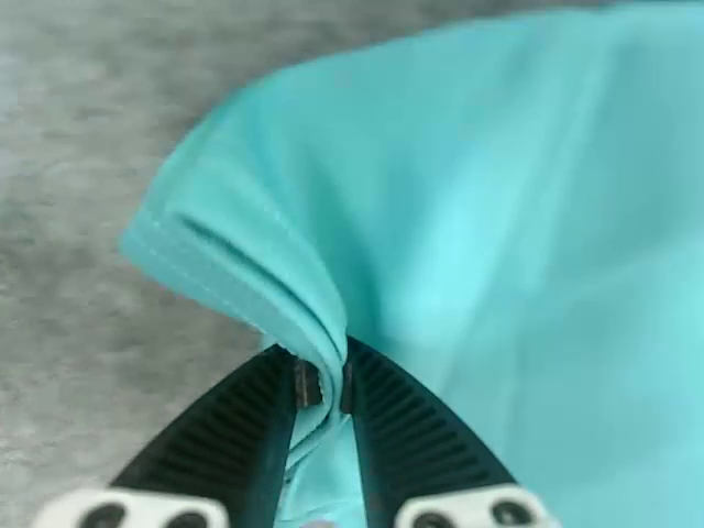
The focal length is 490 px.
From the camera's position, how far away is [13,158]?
4.67 inches

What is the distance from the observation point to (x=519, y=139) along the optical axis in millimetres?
112

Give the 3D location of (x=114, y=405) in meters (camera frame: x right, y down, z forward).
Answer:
(-0.075, 0.043, 0.151)

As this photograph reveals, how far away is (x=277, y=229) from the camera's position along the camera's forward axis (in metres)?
0.12

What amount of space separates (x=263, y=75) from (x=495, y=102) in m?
0.05

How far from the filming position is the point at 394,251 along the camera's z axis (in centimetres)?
12.4

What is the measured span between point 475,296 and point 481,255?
0.039 feet

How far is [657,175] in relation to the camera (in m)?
0.12

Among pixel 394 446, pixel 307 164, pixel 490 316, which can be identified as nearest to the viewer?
pixel 394 446

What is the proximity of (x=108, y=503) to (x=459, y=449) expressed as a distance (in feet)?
0.19

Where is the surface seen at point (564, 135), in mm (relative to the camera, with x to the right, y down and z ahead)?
(45, -29, 112)

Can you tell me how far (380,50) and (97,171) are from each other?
73 millimetres

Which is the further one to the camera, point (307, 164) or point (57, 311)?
point (57, 311)

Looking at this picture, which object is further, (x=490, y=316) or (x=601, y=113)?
(x=490, y=316)

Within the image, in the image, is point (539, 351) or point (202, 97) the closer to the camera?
point (202, 97)

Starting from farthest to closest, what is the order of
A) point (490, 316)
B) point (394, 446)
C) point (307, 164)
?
point (490, 316) > point (307, 164) > point (394, 446)

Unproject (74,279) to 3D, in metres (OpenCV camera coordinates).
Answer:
(-0.077, 0.004, 0.133)

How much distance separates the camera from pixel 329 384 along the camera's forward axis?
12.3 cm

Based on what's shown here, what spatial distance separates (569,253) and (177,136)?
0.10 m

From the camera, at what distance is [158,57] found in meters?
0.11

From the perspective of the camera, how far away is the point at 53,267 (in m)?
0.13

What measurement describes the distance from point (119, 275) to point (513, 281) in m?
0.10

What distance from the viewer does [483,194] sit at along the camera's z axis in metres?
0.12
